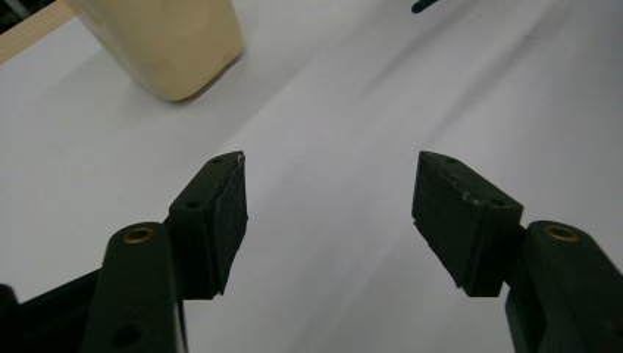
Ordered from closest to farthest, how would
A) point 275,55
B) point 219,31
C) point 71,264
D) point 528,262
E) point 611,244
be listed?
point 528,262 < point 611,244 < point 71,264 < point 219,31 < point 275,55

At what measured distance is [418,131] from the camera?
20.7 centimetres

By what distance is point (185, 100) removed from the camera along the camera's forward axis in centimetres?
24.5

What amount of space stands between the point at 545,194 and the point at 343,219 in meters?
0.11

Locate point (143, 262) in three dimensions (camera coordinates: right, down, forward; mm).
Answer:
(-34, 18, 64)

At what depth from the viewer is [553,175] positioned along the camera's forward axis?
0.595 feet

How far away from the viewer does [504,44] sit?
0.23 meters

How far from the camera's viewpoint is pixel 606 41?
224mm

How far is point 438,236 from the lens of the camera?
9.4cm

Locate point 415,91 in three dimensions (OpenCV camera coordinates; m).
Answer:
(0.074, -0.059, 0.223)

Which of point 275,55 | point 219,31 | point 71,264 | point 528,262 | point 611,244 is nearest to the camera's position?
point 528,262

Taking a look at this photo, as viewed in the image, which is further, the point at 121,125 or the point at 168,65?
the point at 121,125

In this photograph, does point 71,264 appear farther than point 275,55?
No

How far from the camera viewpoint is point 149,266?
0.206 ft

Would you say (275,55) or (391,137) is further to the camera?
(275,55)

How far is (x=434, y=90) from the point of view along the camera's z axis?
0.22m

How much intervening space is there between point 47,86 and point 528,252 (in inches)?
14.17

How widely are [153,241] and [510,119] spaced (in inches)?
8.52

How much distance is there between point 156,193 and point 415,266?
0.541 feet

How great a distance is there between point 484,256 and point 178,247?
0.07 meters

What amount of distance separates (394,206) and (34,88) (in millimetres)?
320

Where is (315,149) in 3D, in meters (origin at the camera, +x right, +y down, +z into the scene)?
(0.003, -0.017, 0.209)

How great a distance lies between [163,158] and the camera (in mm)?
221
